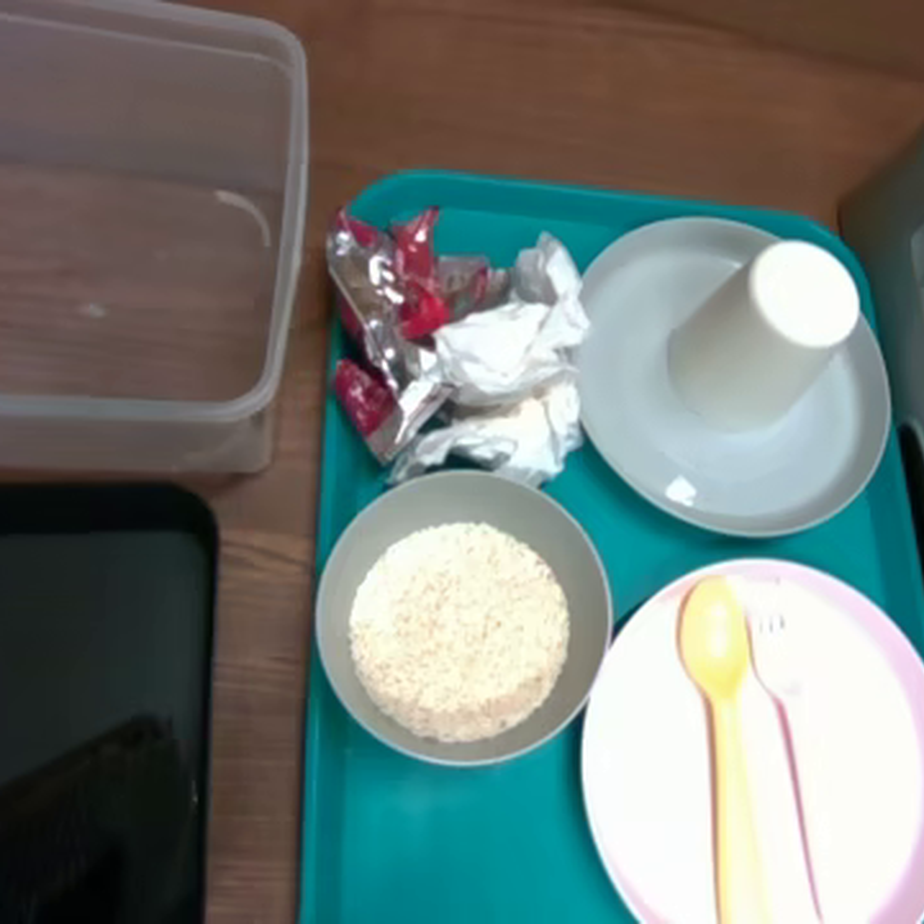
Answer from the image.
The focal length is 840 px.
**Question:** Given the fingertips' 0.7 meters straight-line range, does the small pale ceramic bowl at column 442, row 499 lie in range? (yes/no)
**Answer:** Yes.

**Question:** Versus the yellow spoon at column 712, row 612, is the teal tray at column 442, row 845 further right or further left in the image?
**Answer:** Left.

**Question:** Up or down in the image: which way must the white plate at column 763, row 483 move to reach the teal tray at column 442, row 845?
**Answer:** Down.

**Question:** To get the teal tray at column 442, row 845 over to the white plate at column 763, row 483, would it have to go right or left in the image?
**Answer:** Right.

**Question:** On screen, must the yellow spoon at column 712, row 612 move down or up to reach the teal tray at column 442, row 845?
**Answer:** Down.

